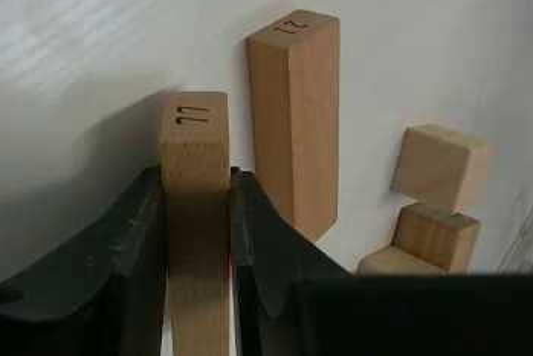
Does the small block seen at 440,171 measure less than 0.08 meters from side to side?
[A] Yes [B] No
[A]
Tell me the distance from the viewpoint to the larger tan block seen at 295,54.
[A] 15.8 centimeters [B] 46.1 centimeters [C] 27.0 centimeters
[A]
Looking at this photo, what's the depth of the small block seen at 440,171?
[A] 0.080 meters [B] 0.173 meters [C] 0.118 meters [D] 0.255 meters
[D]
